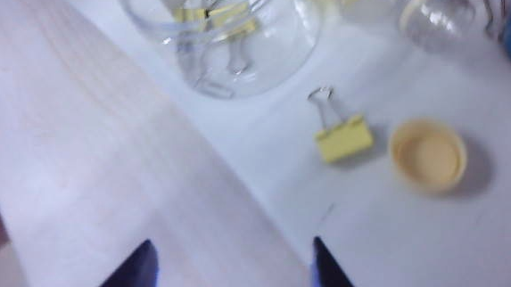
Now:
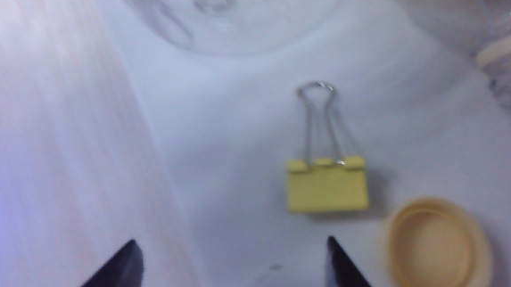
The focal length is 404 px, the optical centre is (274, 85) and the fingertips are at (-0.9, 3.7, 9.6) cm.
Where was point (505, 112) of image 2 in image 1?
[439, 58]
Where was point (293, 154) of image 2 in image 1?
[316, 130]
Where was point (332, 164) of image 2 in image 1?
[341, 125]
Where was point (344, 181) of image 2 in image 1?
[352, 132]
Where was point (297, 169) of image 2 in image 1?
[320, 135]
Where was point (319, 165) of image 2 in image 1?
[333, 128]
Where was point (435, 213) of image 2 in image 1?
[420, 133]
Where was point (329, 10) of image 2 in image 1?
[313, 45]
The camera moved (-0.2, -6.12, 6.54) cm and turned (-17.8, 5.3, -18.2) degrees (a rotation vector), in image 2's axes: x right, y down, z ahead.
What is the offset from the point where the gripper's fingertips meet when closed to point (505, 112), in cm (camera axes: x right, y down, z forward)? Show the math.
In image 1: (439, 58)
Lens distortion: small
Without the rotation = (439, 58) rotated by (17.8, -5.3, 18.2) degrees = (424, -20)
Shift in y = -20 - 112 = -132 px
Pixels from centre = -20 - 85 = -105 px
Depth = (focal length * move down - pixels from centre * move ahead) / shift = (404 * (-6.12) - (-105) * 6.54) / (-132) = (-2472.48 - (-686.7)) / (-132) = -1785.78 / (-132) = 13.5 cm
Right of the camera = (x - centre x) * depth / focal length = (505 - 274) * 13.5 / 404 = 7.7 cm
Down from the camera = (y - centre y) * depth / focal length = (112 - 85) * 13.5 / 404 = 0.9 cm
From the fingertips = (right, down, depth) - fingertips = (7.7, 0.9, 13.5) - (-0.9, 3.7, 9.6) = (8.6, -2.8, 3.9) cm
Is that point where the fingertips would close? no
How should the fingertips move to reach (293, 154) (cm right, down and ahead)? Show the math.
In image 1: (316, 130)
Lens distortion: small
Without the rotation = (316, 130) rotated by (17.8, -5.3, 18.2) degrees = (283, 10)
Shift in y = 10 - 154 = -144 px
Pixels from centre = 10 - 85 = -75 px
Depth = (focal length * move down - pixels from centre * move ahead) / shift = (404 * (-6.12) - (-75) * 6.54) / (-144) = (-2472.48 - (-490.5)) / (-144) = -1981.98 / (-144) = 13.8 cm
Right of the camera = (x - centre x) * depth / focal length = (293 - 274) * 13.8 / 404 = 0.6 cm
Down from the camera = (y - centre y) * depth / focal length = (154 - 85) * 13.8 / 404 = 2.4 cm
From the fingertips = (right, down, depth) - fingertips = (0.6, 2.4, 13.8) - (-0.9, 3.7, 9.6) = (1.5, -1.3, 4.2) cm
Is that point where the fingertips would close? no
